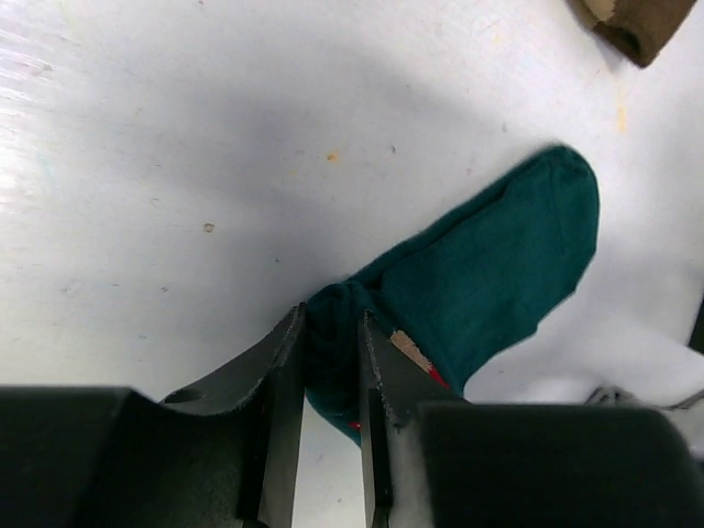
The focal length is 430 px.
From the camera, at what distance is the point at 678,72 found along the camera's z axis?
0.638 feet

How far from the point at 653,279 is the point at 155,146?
292mm

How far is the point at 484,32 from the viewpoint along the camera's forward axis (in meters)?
0.141

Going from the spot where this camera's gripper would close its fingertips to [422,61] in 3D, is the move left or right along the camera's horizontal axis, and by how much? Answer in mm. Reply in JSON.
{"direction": "right", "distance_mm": 29}

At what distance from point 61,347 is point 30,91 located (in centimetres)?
6.8

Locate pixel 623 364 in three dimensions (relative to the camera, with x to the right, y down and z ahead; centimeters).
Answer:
(19.2, 6.9, 30.1)

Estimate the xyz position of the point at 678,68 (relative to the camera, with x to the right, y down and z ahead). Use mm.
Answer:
(149, -90, 194)

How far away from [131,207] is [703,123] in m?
0.271

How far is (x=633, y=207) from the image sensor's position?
22.4 centimetres

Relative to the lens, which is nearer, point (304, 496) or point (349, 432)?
point (349, 432)

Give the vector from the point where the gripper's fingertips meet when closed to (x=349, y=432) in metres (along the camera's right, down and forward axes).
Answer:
(0.005, 0.044, 0.009)

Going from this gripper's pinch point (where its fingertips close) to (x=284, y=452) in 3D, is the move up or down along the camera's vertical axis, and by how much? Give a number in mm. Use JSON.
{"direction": "down", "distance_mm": 30}

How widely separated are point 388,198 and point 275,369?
3.15 inches

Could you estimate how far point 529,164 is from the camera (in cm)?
17.5

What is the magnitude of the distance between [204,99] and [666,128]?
0.713ft

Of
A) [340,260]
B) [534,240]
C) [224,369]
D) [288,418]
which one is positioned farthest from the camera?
[534,240]

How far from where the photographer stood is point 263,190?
130 mm

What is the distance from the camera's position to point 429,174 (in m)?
0.155

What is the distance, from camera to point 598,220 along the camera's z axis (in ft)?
0.666

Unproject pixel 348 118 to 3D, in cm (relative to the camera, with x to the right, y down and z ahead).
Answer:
(-0.1, -4.6, 13.2)

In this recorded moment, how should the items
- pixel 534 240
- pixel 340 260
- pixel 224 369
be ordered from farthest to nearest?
pixel 534 240 > pixel 340 260 > pixel 224 369

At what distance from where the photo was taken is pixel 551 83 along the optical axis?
0.536ft

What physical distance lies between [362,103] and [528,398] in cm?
21.0

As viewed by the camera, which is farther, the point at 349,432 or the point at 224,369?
the point at 349,432

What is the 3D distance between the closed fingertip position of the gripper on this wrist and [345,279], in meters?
0.016

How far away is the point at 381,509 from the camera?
0.243 feet

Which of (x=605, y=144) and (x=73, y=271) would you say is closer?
(x=73, y=271)
